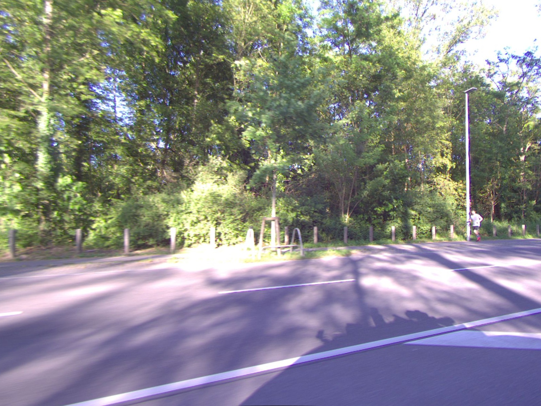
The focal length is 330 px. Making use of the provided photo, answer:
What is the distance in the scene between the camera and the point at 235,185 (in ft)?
52.7

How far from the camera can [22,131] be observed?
1319 centimetres

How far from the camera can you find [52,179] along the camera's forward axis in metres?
13.0

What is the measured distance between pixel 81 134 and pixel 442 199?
64.8 ft

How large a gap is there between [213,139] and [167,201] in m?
4.61

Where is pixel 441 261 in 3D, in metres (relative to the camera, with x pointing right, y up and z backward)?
(5.04, -1.65, -9.64)

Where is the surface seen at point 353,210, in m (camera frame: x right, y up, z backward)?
(5.17, -0.45, -20.61)

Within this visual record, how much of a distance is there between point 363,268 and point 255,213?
28.3 ft

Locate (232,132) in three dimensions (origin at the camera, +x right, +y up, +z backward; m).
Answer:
(-2.09, 3.71, -18.30)

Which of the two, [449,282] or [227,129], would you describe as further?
[227,129]

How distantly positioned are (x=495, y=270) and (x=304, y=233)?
8.81 metres

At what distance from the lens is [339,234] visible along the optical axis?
17237mm

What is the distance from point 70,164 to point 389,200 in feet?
55.2

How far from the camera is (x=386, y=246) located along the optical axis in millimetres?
14144

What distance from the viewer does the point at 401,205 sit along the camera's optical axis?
1882 cm

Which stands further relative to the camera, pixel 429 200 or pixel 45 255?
pixel 429 200

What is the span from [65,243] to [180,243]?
4.33m

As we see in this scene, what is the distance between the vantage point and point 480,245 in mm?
14490

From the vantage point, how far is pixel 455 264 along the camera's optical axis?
9234 millimetres

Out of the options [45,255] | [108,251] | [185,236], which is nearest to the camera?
[45,255]

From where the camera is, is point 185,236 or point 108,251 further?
point 185,236

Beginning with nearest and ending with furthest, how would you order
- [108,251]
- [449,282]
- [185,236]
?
[449,282] → [108,251] → [185,236]

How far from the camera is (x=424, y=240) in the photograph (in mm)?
17826
